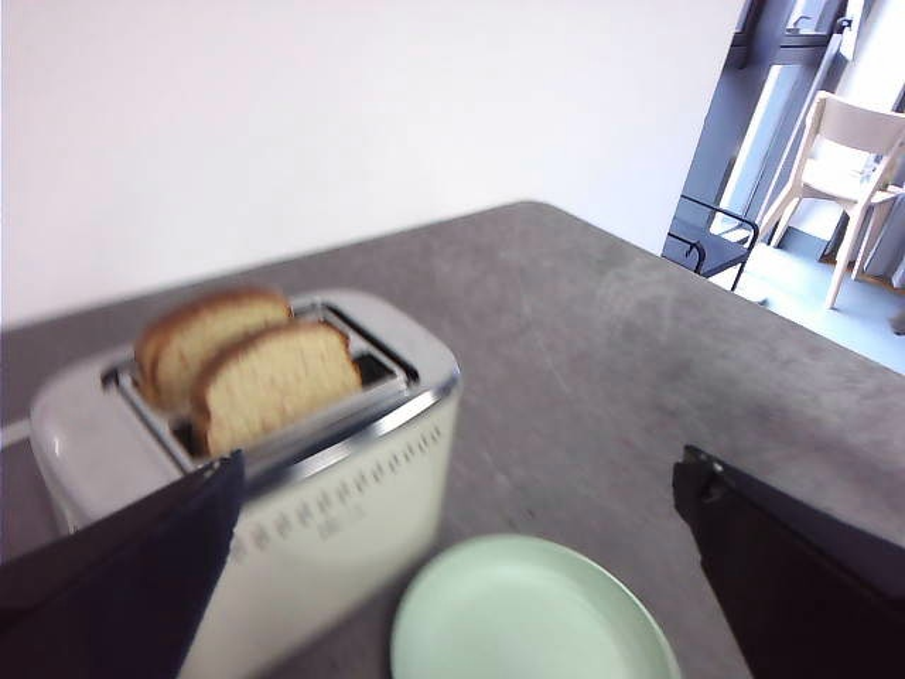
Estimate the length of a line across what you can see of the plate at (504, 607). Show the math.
True size ~ 18.3 cm
Edges: (400, 606), (642, 606)
Apparent size = 642 - 400 = 242 px
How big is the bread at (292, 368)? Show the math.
True size ~ 10.0 cm
Edges: (193, 418), (347, 341)
Apparent size = sqrt((347 - 193)**2 + (418 - 341)**2) = 172 px
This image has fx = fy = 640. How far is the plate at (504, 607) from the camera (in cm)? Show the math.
Distance = focal length * true size / apparent size = 640 * 18.3 / 242 = 48.4 cm
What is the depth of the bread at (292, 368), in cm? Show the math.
Distance = focal length * true size / apparent size = 640 * 10.0 / 172 = 37.2 cm
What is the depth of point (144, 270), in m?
0.80
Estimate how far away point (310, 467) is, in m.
0.36
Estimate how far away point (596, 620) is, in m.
0.49
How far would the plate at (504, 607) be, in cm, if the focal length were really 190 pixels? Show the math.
Distance = focal length * true size / apparent size = 190 * 18.3 / 242 = 14.4 cm
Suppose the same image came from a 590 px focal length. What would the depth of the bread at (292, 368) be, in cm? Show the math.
Distance = focal length * true size / apparent size = 590 * 10.0 / 172 = 34.3 cm
